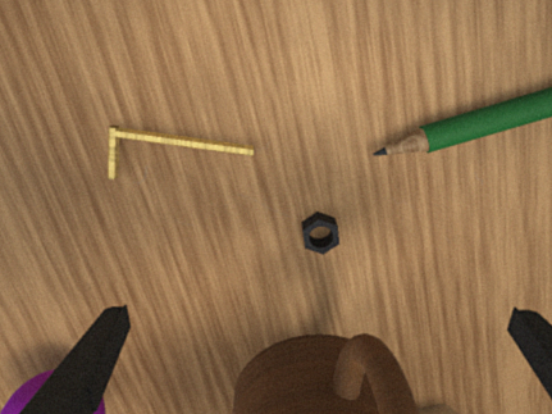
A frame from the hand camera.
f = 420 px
> Determine whether the gripper is lined up with the nut seen at column 324, row 241 to a tolerance of 4 cm. Return JSON.
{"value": true}
> Would the nut seen at column 324, row 241 remain out ahead of the end effector after it moves 10 cm forward? Return JSON.
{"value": false}
> In end-effector terms, how much left/right and up/down until the tool tip points at the pen seen at column 537, row 105 (cm)? Return JSON. Count left and up as positive.
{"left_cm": -7.2, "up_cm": 4.0}
> How much reach is still needed along the approach axis to get level with the pen seen at column 537, row 105 (cm)? Return JSON.
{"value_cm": 5.0}
